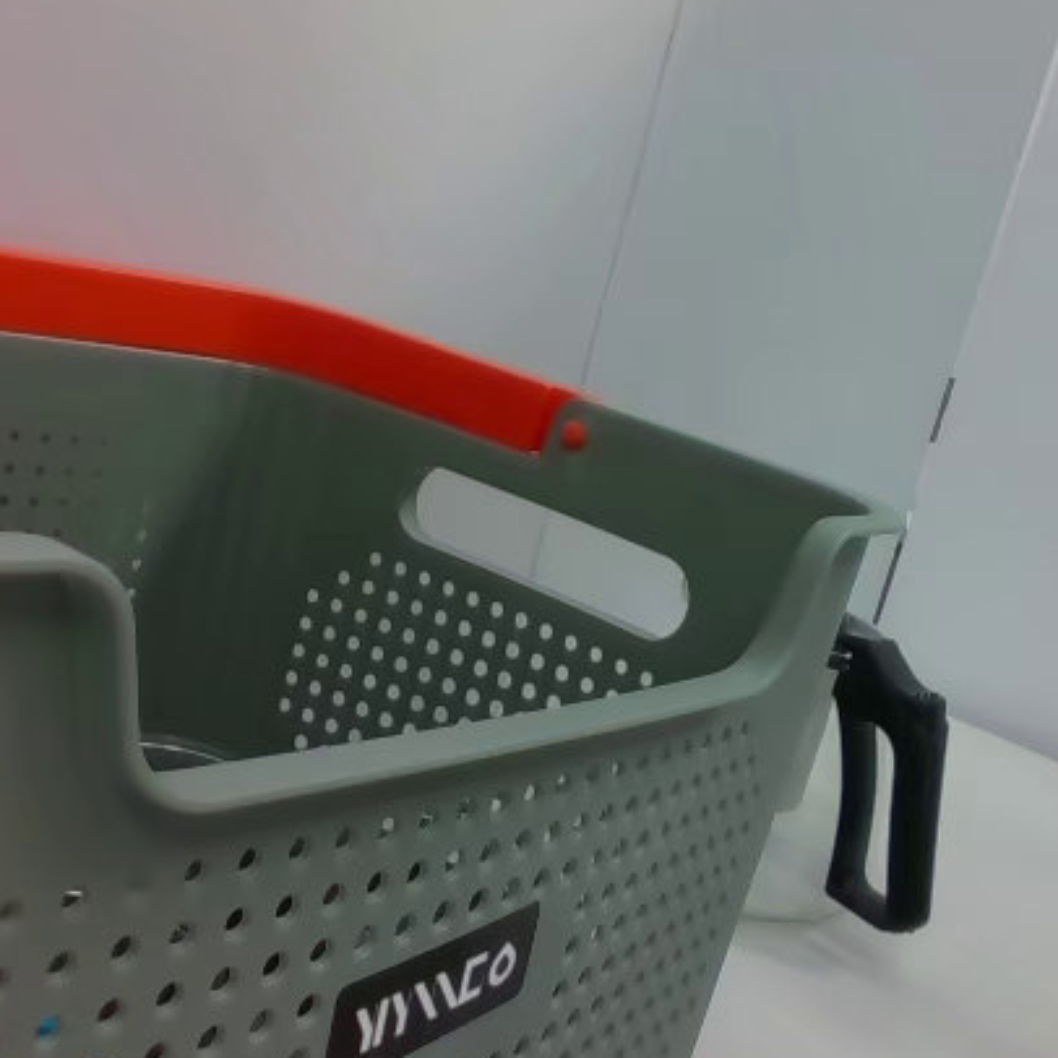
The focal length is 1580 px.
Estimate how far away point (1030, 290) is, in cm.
99.5
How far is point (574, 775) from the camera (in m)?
0.31
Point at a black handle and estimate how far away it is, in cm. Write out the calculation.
Position in the image: (876, 691)
Edges: (884, 928), (891, 642)
Apparent size = sqrt((891 - 884)^2 + (928 - 642)^2) = 286 px
True size: about 10.9 cm
Distance from the camera = focal length * true size / apparent size = 1580 * 10.9 / 286 = 60.2 cm
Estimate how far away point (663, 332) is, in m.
0.76
